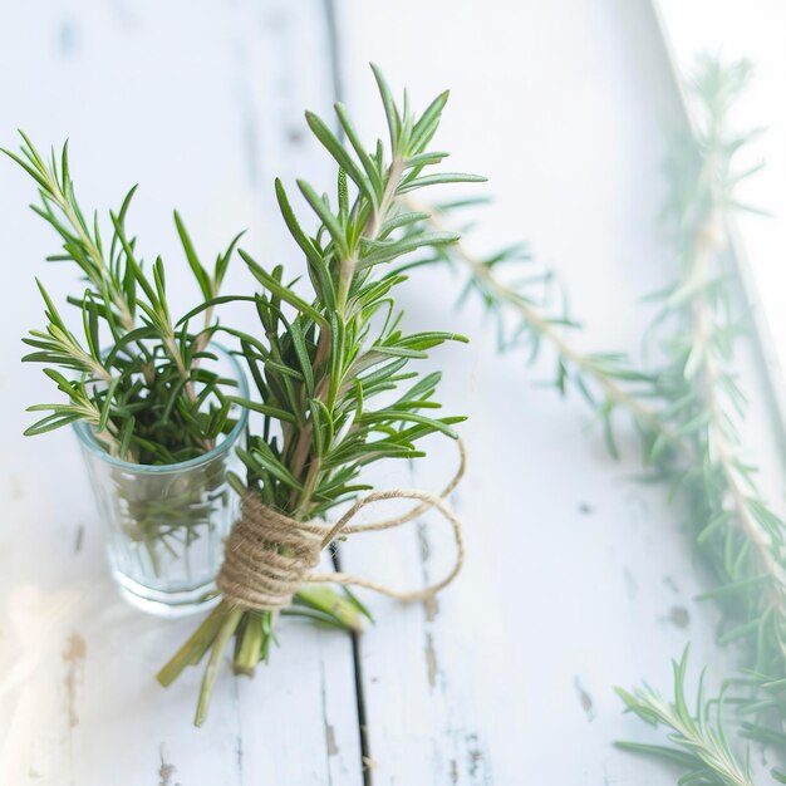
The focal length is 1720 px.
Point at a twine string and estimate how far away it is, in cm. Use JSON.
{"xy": [301, 544], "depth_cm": 46.9}
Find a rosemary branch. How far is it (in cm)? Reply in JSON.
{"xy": [546, 328], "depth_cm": 57.0}
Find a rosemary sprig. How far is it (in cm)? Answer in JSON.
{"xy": [720, 416], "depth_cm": 54.6}
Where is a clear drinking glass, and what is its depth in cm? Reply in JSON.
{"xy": [167, 517], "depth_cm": 49.0}
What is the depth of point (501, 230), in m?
0.608
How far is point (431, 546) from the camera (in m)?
0.539
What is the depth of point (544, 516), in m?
0.545
